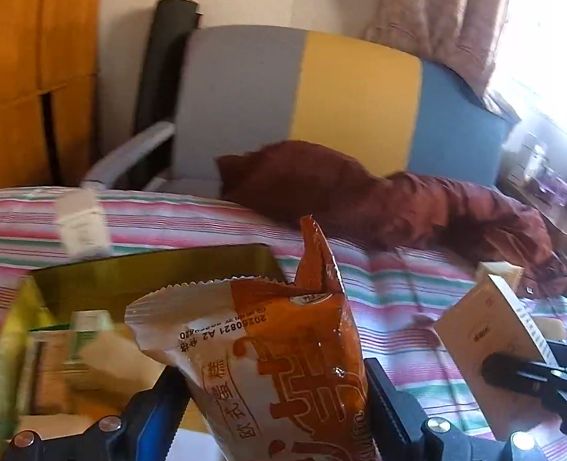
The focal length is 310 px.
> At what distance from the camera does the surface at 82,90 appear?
100.7 centimetres
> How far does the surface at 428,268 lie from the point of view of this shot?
43.5 centimetres
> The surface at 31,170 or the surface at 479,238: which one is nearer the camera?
The surface at 479,238
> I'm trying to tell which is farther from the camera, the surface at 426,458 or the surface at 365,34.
The surface at 365,34
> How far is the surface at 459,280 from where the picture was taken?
43.0 centimetres
